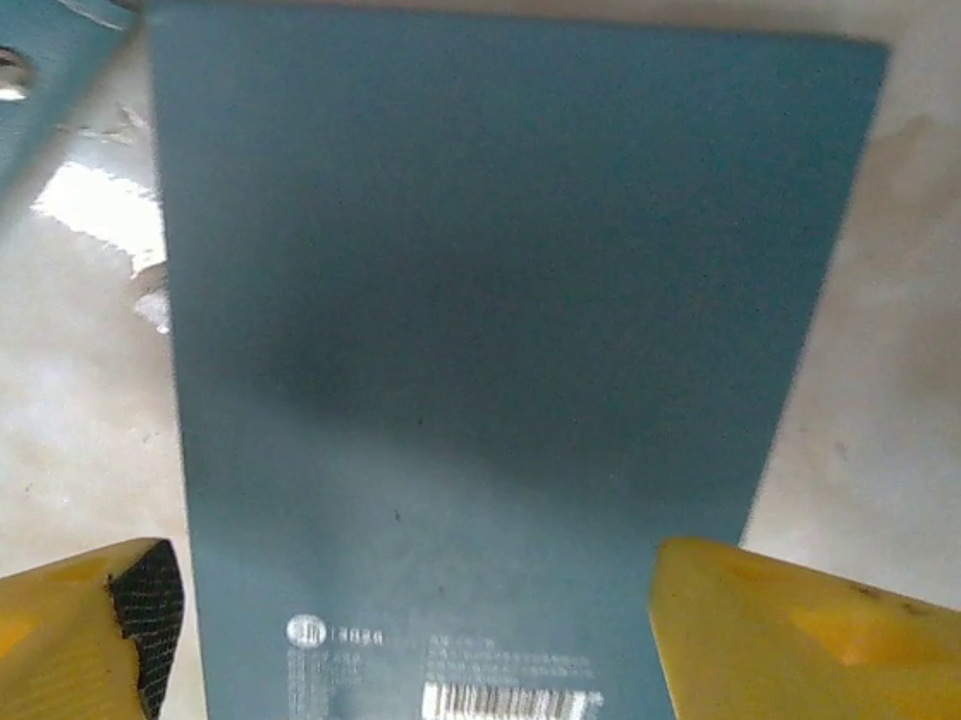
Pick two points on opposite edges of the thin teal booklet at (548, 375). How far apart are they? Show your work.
Actual size: about 9.1 cm
Edges: (174, 358), (789, 387)
Size in pixels = sqrt((789 - 174)^2 + (387 - 358)^2) = 616 px
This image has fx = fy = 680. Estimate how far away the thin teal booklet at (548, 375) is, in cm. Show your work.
Depth = focal length * actual size / size in pixels = 680 * 9.1 / 616 = 10.0 cm
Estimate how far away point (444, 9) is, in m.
0.093
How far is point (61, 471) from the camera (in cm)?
12.5
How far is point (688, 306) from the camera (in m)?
0.094
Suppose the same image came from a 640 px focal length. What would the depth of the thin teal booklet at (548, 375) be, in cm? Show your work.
Depth = focal length * actual size / size in pixels = 640 * 9.1 / 616 = 9.5 cm
